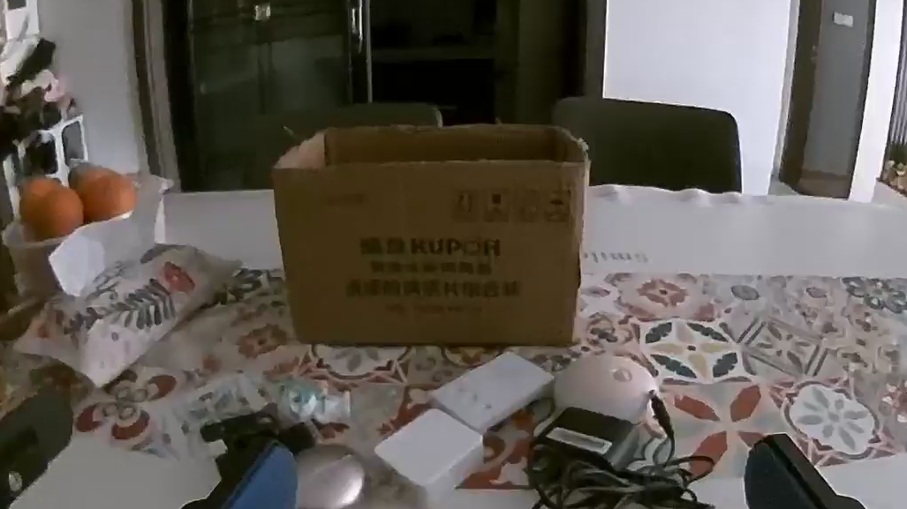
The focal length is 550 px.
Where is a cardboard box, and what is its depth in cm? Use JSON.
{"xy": [444, 236], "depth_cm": 38.9}
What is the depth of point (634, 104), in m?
0.982
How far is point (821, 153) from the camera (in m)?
3.313
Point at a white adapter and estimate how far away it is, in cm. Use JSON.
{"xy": [502, 384], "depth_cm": 37.1}
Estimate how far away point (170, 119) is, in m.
1.598
